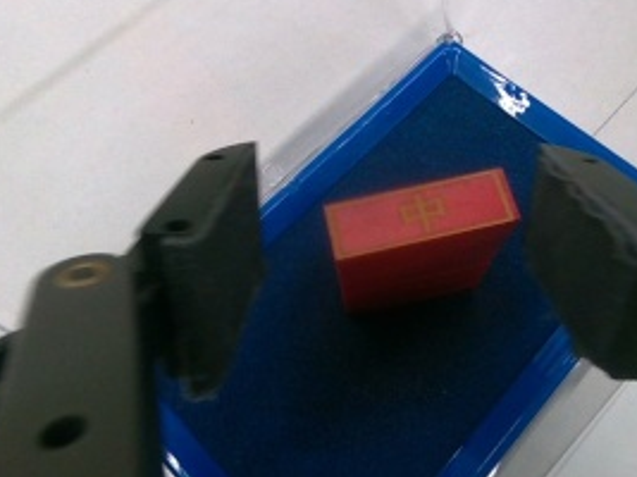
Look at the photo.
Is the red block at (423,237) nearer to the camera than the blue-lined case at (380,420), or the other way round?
Closer: the red block

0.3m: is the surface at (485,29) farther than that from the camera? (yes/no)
no

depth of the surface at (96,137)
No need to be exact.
0.17m, roughly.

